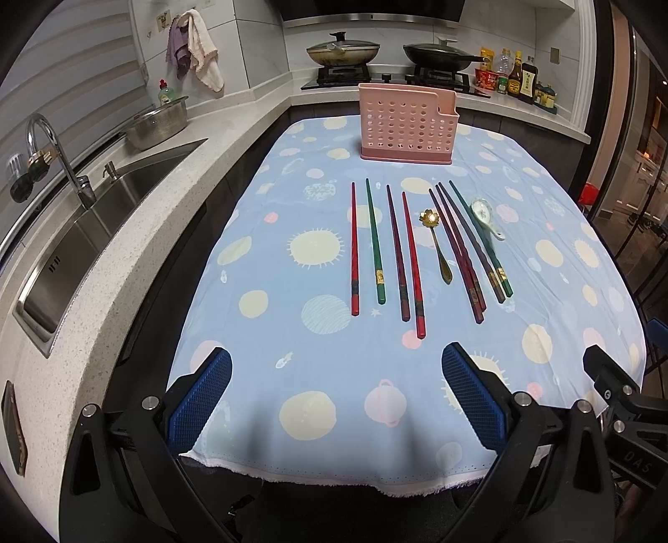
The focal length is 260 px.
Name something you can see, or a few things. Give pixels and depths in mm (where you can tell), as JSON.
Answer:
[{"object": "curved tap", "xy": [64, 159]}, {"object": "pink perforated plastic utensil holder", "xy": [407, 120], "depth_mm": 386}, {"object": "wall", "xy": [226, 50]}, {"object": "metal colander", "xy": [158, 122], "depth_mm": 571}, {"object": "flower-shaped bowl", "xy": [436, 246], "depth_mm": 301}]

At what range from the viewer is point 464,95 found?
690 mm

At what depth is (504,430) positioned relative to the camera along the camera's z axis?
53 mm

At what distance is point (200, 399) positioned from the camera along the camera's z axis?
0.076 metres

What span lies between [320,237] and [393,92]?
0.282 metres

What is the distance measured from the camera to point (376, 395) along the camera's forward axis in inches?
7.69

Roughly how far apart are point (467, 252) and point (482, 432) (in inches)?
10.24

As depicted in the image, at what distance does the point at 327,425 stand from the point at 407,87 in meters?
0.526

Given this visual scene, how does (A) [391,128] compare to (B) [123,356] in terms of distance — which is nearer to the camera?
(B) [123,356]

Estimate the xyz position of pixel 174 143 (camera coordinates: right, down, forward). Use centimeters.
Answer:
(-46.8, -37.2, 57.4)

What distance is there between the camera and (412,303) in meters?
0.253

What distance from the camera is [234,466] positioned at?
0.156 meters

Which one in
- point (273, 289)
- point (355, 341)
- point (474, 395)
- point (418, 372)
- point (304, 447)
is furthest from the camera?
point (273, 289)

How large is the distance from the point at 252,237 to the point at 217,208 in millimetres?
167

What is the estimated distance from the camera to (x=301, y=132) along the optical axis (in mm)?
587

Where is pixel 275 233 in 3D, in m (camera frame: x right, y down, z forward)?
(-0.079, -0.051, 0.335)

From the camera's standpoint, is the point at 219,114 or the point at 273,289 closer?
the point at 273,289

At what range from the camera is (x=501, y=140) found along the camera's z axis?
53.2cm
